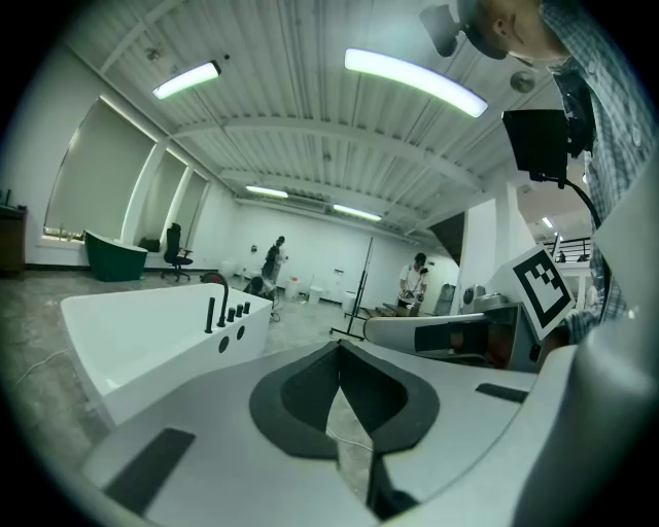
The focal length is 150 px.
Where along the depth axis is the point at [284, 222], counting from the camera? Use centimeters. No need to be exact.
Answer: ~493cm.
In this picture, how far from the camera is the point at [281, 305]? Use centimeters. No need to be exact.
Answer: ~342cm.
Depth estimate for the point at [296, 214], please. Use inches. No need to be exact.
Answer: ~195in.
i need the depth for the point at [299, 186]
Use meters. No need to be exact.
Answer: ~3.46m.
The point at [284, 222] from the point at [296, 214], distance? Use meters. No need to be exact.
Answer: ~0.46m.
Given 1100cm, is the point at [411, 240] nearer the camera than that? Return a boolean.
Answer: True
